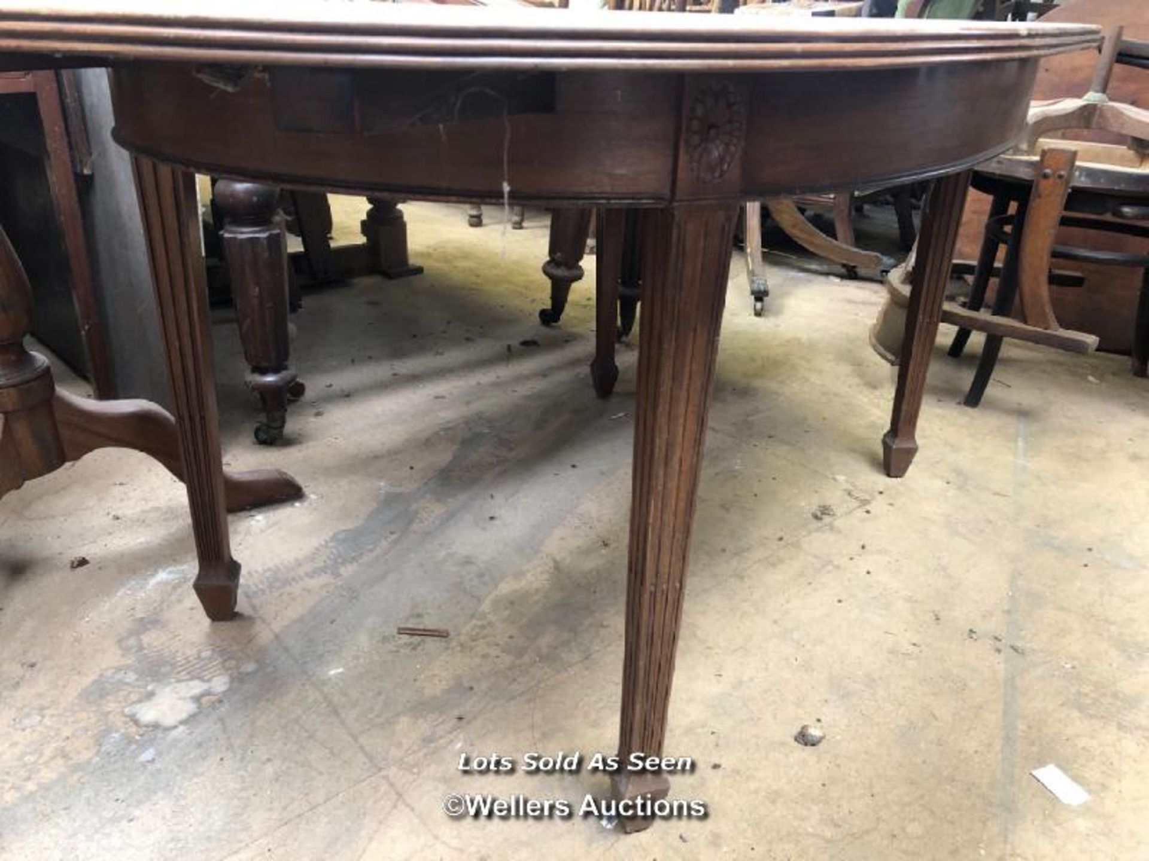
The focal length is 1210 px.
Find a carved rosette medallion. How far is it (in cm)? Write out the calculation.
Pixel: (715, 131)
Endpoints: (708, 183), (722, 82)
Span in pixels = sqrt((722 - 708)^2 + (183 - 82)^2) = 102 px
Physical span ≈ 9.0 cm
Distance = focal length * physical span / span in pixels = 1210 * 9.0 / 102 = 106.8 cm
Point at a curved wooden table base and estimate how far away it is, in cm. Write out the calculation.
Pixel: (158, 445)
Endpoints: (52, 403), (300, 497)
Span in pixels = sqrt((300 - 52)^2 + (497 - 403)^2) = 265 px
Physical span ≈ 38.2 cm
Distance = focal length * physical span / span in pixels = 1210 * 38.2 / 265 = 174.4 cm
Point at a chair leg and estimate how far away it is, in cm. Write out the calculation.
Pixel: (999, 308)
Endpoints: (976, 406), (1026, 200)
Span in pixels = sqrt((1026 - 976)^2 + (406 - 200)^2) = 212 px
Physical span ≈ 41.7 cm
Distance = focal length * physical span / span in pixels = 1210 * 41.7 / 212 = 238.0 cm
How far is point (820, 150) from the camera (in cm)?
112.6
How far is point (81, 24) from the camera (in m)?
0.969
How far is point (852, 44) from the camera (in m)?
1.014
